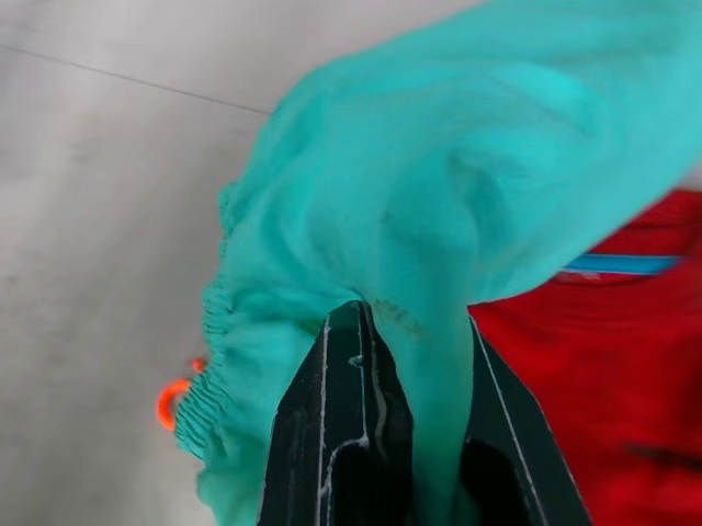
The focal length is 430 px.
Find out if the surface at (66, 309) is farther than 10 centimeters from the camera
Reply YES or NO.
YES

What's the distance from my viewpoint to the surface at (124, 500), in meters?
0.211 meters

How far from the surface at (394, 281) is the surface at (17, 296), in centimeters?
27.2 centimeters

